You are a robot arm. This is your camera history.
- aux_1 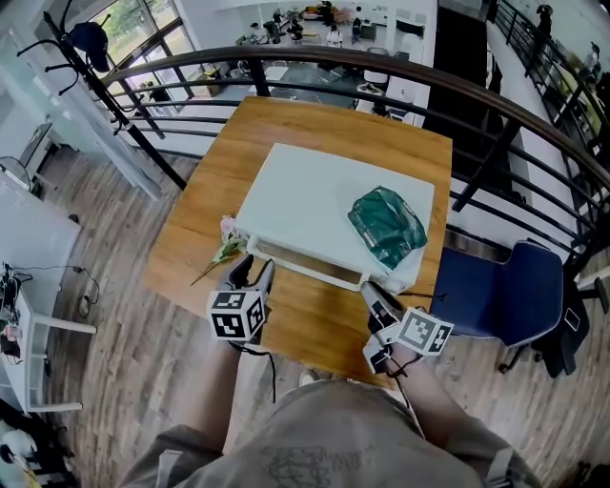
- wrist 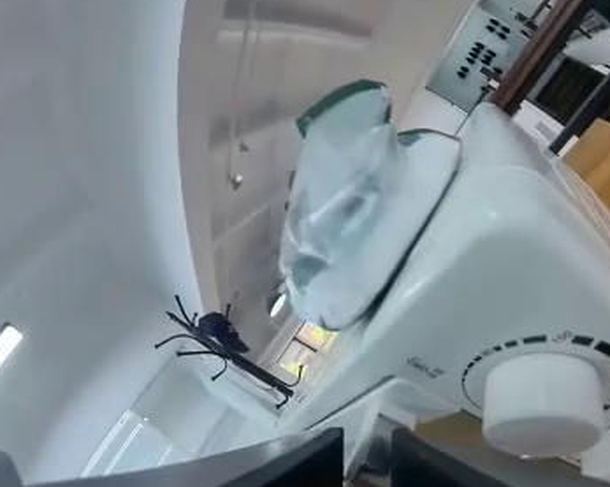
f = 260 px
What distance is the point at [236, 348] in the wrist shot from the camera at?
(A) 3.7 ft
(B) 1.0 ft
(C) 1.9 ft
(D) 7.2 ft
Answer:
(A) 3.7 ft
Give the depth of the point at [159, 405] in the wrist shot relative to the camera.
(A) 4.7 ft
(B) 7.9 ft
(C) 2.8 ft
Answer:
(B) 7.9 ft
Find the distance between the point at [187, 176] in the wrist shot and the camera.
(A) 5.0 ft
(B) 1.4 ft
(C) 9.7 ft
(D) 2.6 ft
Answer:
(A) 5.0 ft
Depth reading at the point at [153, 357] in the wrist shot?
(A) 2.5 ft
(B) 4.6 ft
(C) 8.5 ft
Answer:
(C) 8.5 ft
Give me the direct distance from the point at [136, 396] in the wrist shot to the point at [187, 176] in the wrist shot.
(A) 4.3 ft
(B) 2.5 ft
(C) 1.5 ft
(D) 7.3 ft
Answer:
(D) 7.3 ft
